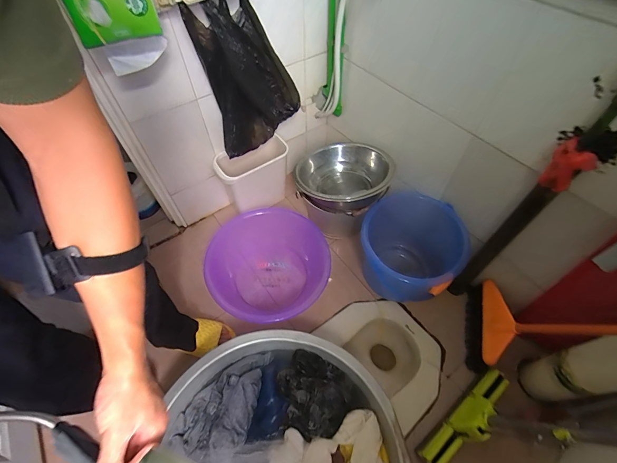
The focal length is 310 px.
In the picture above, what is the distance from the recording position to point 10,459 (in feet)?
2.370

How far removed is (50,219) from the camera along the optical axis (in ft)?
0.918

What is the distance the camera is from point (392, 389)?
1031mm

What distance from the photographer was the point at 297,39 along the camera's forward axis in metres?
1.004

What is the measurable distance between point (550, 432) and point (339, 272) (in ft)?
2.460

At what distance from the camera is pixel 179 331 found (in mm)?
925

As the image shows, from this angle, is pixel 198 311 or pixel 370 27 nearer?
pixel 370 27

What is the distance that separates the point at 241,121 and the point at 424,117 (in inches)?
22.58

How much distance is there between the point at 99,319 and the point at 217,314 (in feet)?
2.573

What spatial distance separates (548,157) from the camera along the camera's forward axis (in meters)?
0.675

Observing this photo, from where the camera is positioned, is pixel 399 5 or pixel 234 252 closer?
pixel 399 5

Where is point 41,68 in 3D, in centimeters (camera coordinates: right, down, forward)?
(-18.7, -11.4, 21.3)

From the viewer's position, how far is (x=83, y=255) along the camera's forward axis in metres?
0.289

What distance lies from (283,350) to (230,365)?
153 millimetres

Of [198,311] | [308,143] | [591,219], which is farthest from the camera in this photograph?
[308,143]

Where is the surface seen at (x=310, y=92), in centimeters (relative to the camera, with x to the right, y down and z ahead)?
(0.7, -52.5, 115.0)

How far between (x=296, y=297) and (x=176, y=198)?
560 mm

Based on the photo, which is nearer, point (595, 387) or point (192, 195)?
point (595, 387)

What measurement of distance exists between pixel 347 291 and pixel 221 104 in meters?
0.785

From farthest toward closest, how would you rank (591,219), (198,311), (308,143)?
(308,143) > (198,311) > (591,219)

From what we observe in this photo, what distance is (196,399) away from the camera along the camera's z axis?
2.680 feet

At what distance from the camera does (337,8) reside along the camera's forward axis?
0.915m

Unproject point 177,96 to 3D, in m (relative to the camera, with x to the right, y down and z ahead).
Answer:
(-0.379, -0.393, 0.887)
